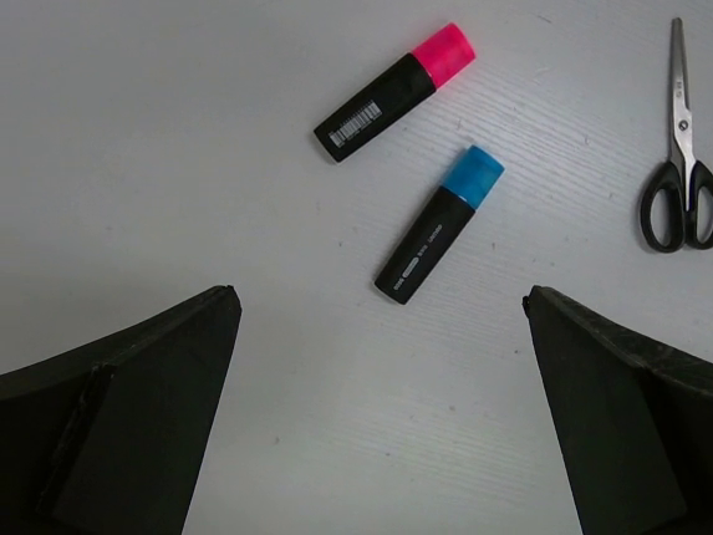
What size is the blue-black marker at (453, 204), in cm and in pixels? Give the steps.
Actual size ≈ 10.4 cm
Edge pixels: (388, 295), (489, 155)
Size in pixels = √((489 − 388)² + (295 − 155)²) = 173 px
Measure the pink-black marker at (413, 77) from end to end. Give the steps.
Actual size ≈ 10.4 cm
Edge pixels: (325, 149), (464, 37)
Size in pixels = √((464 − 325)² + (149 − 37)²) = 179 px
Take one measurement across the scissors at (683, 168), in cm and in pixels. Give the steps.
Actual size ≈ 14.2 cm
Edge pixels: (683, 34), (683, 244)
Size in pixels = 244 − 34 = 210 px
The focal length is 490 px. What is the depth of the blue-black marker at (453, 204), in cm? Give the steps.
Distance from the camera = focal length × actual size / size in pixels = 490 × 10.4 / 173 = 29.5 cm
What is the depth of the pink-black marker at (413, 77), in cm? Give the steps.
Distance from the camera = focal length × actual size / size in pixels = 490 × 10.4 / 179 = 28.5 cm
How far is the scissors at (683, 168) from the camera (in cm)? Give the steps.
Distance from the camera = focal length × actual size / size in pixels = 490 × 14.2 / 210 = 33.1 cm
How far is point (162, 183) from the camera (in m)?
0.273
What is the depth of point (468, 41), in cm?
29.8
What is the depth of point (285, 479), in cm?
30.2
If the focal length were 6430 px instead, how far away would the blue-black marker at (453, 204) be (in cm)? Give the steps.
Distance from the camera = focal length × actual size / size in pixels = 6430 × 10.4 / 173 = 386.5 cm
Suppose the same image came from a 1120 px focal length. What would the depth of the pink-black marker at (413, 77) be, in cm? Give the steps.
Distance from the camera = focal length × actual size / size in pixels = 1120 × 10.4 / 179 = 65.1 cm
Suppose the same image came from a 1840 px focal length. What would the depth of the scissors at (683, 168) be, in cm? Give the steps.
Distance from the camera = focal length × actual size / size in pixels = 1840 × 14.2 / 210 = 124.4 cm
